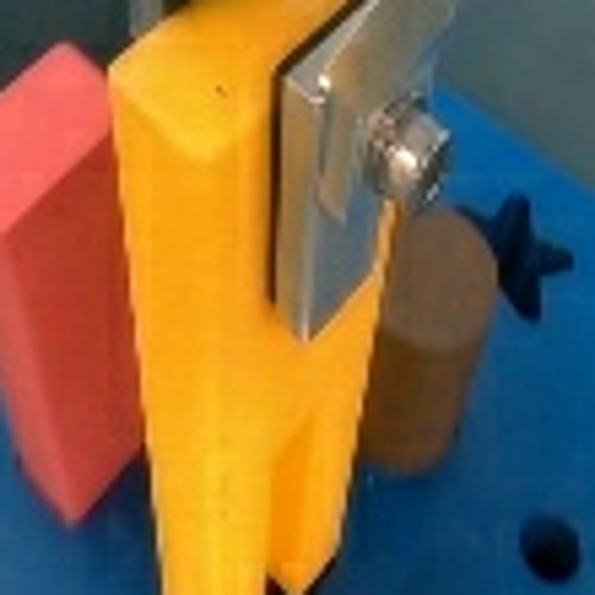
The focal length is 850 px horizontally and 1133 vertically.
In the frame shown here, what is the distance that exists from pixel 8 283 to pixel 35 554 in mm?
87

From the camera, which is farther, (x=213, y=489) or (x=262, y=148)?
(x=213, y=489)

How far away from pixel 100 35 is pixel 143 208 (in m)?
0.206

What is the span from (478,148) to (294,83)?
23.1cm

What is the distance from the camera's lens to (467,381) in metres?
0.246

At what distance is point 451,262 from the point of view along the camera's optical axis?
24.2 cm

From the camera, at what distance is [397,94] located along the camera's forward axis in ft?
0.393

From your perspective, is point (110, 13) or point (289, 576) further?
point (110, 13)

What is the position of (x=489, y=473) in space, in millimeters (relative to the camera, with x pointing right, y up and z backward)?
(60, -42, -269)

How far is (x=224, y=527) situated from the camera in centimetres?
18.0

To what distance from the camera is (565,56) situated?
1.281ft

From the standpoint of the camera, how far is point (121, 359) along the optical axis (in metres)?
0.230

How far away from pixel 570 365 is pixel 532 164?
7.0cm

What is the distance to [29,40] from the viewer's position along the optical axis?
0.297 meters

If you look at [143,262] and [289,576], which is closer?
[143,262]

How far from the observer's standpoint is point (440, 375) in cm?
23.6

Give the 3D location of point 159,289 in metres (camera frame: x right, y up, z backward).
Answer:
(-0.023, 0.001, -0.141)

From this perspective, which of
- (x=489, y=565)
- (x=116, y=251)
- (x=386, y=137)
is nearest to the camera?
(x=386, y=137)

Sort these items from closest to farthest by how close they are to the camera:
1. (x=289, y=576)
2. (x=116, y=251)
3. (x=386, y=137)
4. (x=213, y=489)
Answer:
(x=386, y=137) < (x=213, y=489) < (x=116, y=251) < (x=289, y=576)

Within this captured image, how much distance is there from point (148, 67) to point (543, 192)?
0.233 meters

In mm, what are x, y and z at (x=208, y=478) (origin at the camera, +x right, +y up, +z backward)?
(-18, -27, -168)

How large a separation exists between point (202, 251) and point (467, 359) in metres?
0.125

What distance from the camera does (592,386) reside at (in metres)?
0.288
